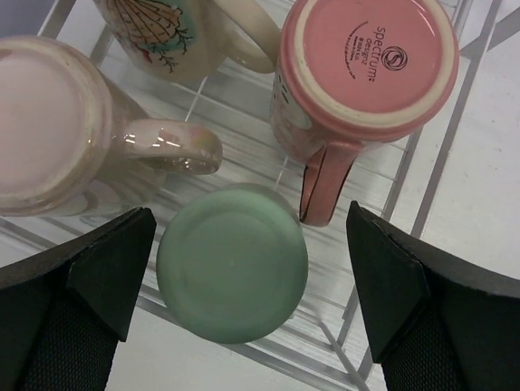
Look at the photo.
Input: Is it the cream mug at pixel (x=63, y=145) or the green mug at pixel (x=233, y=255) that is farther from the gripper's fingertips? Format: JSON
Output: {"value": "cream mug"}
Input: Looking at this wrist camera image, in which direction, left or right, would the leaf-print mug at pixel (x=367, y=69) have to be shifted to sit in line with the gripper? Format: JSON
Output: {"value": "left"}
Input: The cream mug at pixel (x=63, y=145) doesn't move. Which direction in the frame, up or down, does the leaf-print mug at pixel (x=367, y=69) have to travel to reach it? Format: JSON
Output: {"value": "down"}
